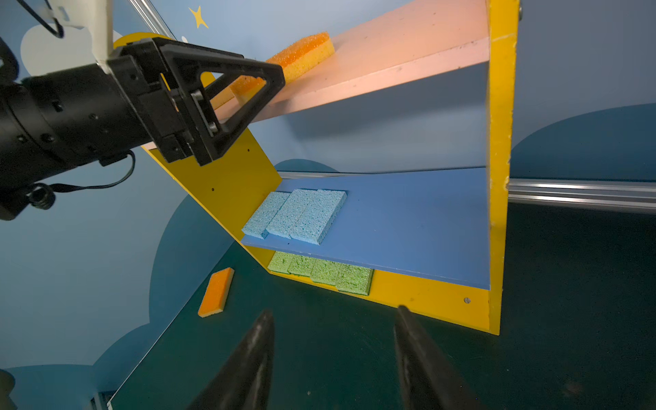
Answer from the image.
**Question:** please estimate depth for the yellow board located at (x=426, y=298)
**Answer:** approximately 41.8 cm

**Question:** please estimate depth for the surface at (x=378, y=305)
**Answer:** approximately 45.3 cm

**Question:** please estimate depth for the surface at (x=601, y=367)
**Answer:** approximately 28.9 cm

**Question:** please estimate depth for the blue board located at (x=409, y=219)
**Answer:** approximately 38.7 cm

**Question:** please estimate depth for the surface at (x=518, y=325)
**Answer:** approximately 34.8 cm

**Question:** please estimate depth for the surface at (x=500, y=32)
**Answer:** approximately 12.0 cm

